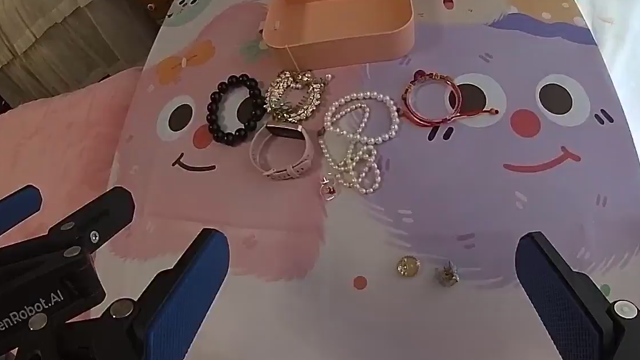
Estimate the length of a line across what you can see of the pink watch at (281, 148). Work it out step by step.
True size ≈ 5.9 cm
Edge pixels: (281, 179), (282, 123)
Size in the image = √((282 - 281)² + (179 - 123)²) = 56 px
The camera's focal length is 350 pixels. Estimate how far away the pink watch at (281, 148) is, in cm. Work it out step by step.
Depth = focal length × true size / size in the image = 350 × 5.9 / 56 = 36.9 cm
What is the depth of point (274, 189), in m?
0.350
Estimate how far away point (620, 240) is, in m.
0.269
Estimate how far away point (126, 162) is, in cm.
39.9
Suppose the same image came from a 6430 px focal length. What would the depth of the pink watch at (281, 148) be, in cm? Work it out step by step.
Depth = focal length × true size / size in the image = 6430 × 5.9 / 56 = 677.4 cm
